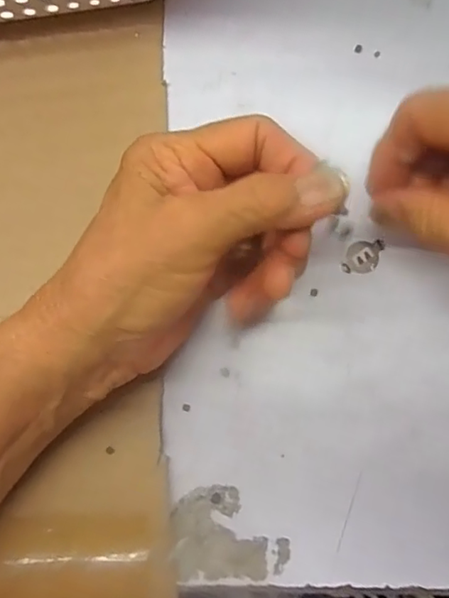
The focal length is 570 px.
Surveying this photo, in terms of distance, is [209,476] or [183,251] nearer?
[183,251]

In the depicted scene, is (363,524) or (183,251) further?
(363,524)

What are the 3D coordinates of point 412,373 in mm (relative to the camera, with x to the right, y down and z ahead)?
(90, 35, 277)

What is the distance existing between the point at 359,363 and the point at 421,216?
81 millimetres

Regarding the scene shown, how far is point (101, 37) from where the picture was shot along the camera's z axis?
0.976 ft

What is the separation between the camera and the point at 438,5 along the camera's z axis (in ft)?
0.97

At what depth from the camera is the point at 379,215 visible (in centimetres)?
25.0

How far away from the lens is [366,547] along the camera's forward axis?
0.27m

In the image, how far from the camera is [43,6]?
0.926ft

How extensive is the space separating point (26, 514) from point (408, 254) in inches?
8.64

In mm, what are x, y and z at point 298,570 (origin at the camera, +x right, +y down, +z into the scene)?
(34, 122, 268)

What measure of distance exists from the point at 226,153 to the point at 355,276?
9.8 cm

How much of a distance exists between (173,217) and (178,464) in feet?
0.43

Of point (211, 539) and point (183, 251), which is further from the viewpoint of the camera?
point (211, 539)

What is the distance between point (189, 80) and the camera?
295mm

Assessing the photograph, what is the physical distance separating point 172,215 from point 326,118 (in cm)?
13.9

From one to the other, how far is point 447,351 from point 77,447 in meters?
0.18

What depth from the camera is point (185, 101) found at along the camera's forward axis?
0.29 metres

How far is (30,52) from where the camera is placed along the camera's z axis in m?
0.30

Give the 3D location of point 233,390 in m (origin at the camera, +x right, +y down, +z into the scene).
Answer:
(0.004, 0.043, 0.279)

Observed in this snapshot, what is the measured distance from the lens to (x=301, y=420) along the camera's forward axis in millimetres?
275
